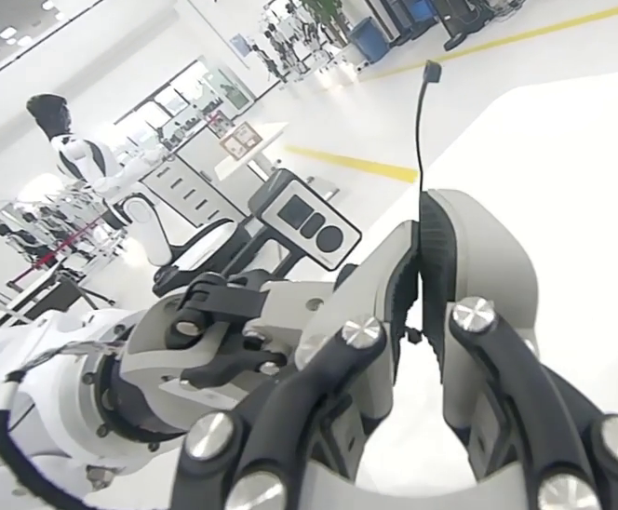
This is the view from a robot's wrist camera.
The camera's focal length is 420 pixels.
### which one is more distant point 71,221 or point 144,208
point 71,221

### Check whether point 432,433 lies at a greater depth than point 291,53. (Y/N)
N

### Give the depth of point 121,222 relative to the camera. (Unit: feet)
10.1 ft

### By what amount is point 176,35 deeper than point 540,328 in feet?
19.1 ft

### From point 176,35, how far is point 71,221 in feet?
9.4 ft

